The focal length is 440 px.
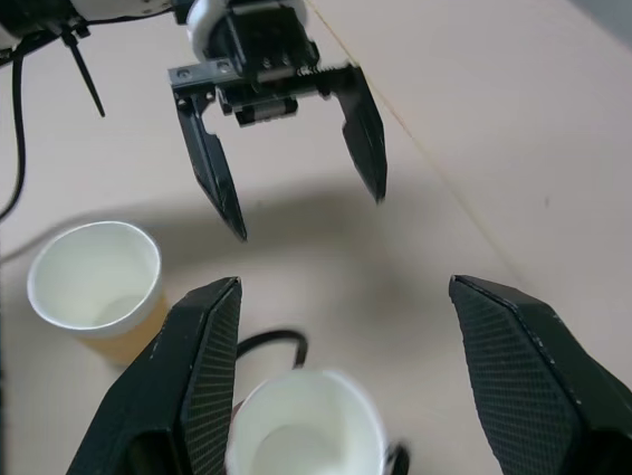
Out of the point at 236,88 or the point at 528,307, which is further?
the point at 236,88

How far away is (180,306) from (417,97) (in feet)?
1.57

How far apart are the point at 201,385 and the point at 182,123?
0.18m

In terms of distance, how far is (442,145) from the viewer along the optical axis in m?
0.47

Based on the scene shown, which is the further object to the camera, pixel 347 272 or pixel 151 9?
pixel 347 272

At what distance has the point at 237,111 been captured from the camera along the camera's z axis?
23.9 cm

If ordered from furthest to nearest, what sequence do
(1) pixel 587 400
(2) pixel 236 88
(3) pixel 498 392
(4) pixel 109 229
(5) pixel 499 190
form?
(5) pixel 499 190 > (4) pixel 109 229 > (2) pixel 236 88 > (3) pixel 498 392 > (1) pixel 587 400

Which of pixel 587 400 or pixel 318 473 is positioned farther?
pixel 318 473

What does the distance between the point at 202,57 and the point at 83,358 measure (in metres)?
0.22

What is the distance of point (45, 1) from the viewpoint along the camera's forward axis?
0.23 metres

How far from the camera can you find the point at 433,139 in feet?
1.54

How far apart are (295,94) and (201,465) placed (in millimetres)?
209

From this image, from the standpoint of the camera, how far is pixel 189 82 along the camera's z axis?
0.21 meters

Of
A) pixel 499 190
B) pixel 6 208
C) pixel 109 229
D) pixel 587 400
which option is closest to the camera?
pixel 587 400

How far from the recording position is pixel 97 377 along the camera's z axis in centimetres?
29.7

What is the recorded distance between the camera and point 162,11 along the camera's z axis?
10.31 inches

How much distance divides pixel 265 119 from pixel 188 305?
19.2 cm

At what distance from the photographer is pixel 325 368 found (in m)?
0.31

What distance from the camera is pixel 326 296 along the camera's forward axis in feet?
1.14

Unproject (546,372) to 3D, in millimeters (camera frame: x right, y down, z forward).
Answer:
(35, 20, 67)

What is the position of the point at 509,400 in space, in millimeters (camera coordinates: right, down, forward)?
(34, 29, 78)

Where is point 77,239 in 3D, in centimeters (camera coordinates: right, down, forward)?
(-14.6, 0.1, 26.3)

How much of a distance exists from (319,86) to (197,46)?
6.9 centimetres
